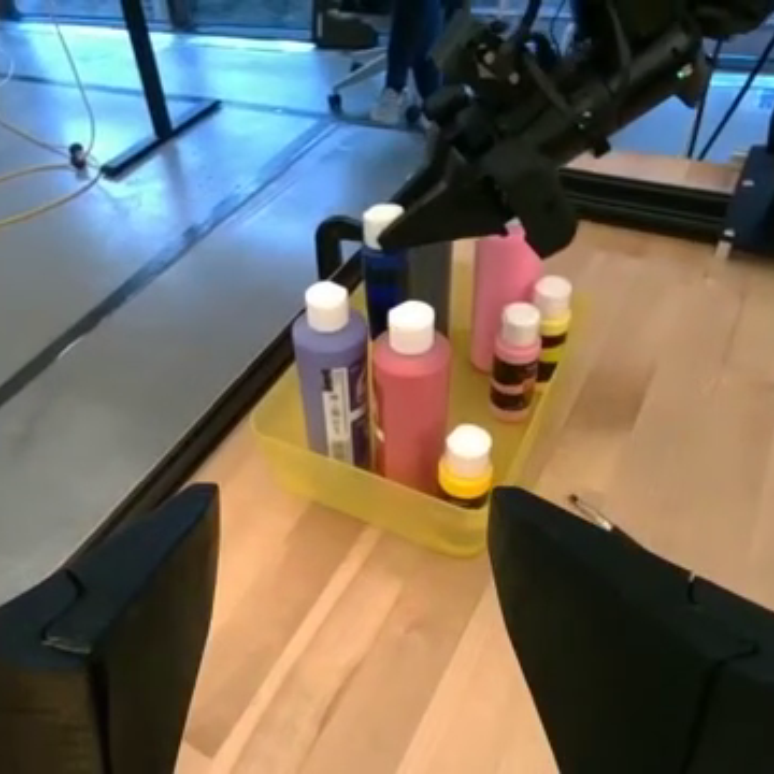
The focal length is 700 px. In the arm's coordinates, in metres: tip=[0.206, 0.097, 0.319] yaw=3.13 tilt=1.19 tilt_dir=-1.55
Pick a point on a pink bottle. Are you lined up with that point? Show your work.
Pink bottle: pixel (409, 398)
Spot straight below the gripper: below the image
Gap right in the image ≈ 0.046 m
Gap up in the image ≈ 0.251 m
Image right, in the arm's axes = (cos(yaw), sin(yaw)) = (cos(3.13), sin(3.13)) = (-1.000, 0.012)
Image up, in the arm's axes = (-sin(yaw), cos(yaw)) = (-0.012, -1.000)
Move = gap right · image right + gap up · image up = 0.046 · (-1.000, 0.012) + 0.251 · (-0.012, -1.000) = (-0.049, -0.250) m
New position = tip + move = (0.206, 0.097) + (-0.049, -0.250) = (0.157, -0.153) m
Distance to move = √((-0.049)² + (-0.250)²) = 0.255 m
Lined up (within 0.02 m)? 0.255 ≥ 0.02, so no
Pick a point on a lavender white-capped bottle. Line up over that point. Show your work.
Lavender white-capped bottle: pixel (330, 383)
Spot straight below the gripper: below the image
Gap right in the image ≈ -0.002 m
Gap up in the image ≈ 0.278 m
Image right, in the arm's axes = (cos(yaw), sin(yaw)) = (cos(3.13), sin(3.13)) = (-1.000, 0.012)
Image up, in the arm's axes = (-sin(yaw), cos(yaw)) = (-0.012, -1.000)
Move = gap right · image right + gap up · image up = -0.002 · (-1.000, 0.012) + 0.278 · (-0.012, -1.000) = (-0.001, -0.278) m
New position = tip + move = (0.206, 0.097) + (-0.001, -0.278) = (0.205, -0.181) m
Distance to move = √((-0.001)² + (-0.278)²) = 0.278 m
Lined up to begin with (within 0.02 m)? 0.278 ≥ 0.02, so no
